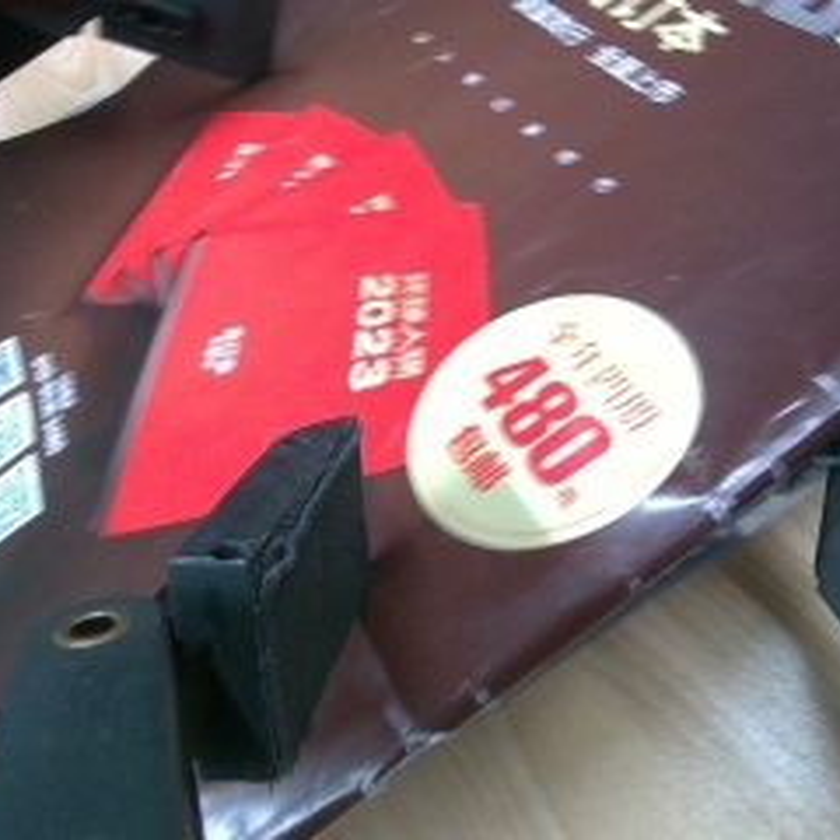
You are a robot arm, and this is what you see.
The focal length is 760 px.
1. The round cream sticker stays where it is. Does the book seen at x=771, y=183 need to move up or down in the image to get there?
down
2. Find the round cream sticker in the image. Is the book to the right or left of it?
right
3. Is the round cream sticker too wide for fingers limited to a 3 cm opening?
yep
